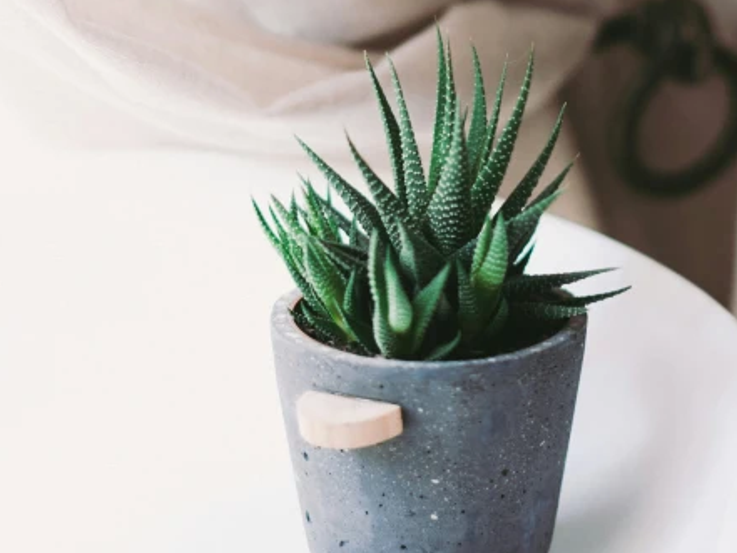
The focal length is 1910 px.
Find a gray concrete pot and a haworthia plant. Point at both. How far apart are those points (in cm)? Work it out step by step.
Gray concrete pot: at (433, 468), depth ≈ 53.0 cm
Haworthia plant: at (428, 234), depth ≈ 55.8 cm
Offset across the image ≈ 6.2 cm
Depth offset = 55.8 − 53.0 = 2.8 cm
Distance = √(offset across the image² + depth offset²) = √(6.2² + 2.8²) = 6.8 cm
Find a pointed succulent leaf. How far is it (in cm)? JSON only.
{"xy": [500, 156], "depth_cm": 56.9}
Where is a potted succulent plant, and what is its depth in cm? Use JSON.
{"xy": [430, 355], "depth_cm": 53.9}
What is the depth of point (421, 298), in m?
0.533
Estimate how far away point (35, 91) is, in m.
0.686
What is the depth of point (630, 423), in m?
0.620
